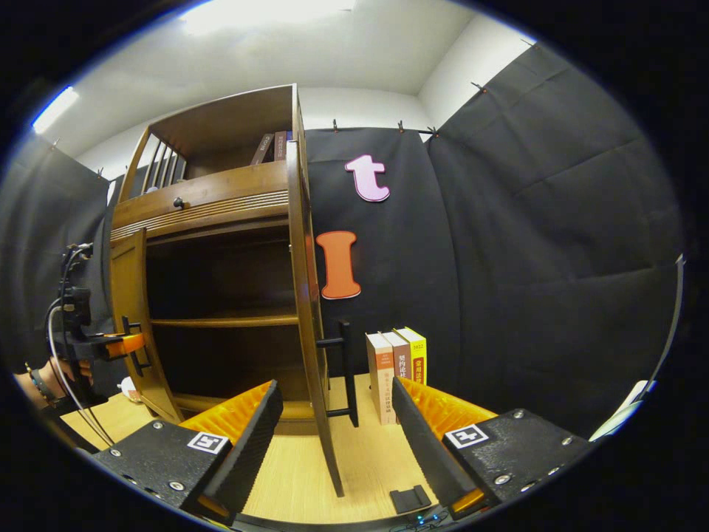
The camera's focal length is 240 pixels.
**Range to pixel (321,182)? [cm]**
100 centimetres

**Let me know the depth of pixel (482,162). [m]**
0.82 metres

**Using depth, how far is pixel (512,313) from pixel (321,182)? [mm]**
1004 millimetres

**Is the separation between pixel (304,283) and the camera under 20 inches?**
yes

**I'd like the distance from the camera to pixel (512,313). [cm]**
72 centimetres

